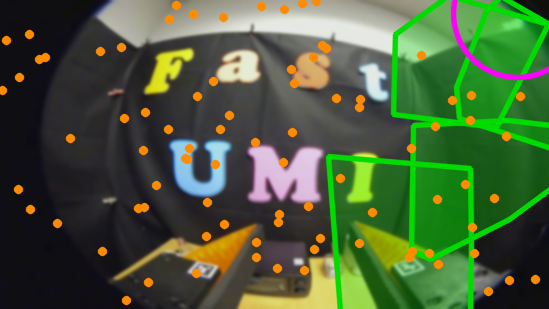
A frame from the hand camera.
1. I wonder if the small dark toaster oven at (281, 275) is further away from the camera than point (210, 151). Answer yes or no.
no
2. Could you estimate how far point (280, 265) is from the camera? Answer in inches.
18.2 inches
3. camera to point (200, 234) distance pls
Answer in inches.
32.2 inches
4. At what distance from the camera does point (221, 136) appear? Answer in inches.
32.9 inches
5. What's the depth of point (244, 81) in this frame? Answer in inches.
33.2 inches
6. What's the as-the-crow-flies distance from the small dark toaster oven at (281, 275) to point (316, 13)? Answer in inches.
66.2 inches
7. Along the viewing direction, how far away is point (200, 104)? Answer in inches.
33.1 inches
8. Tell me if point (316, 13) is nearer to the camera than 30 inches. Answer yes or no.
no
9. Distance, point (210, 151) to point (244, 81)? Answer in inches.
16.7 inches
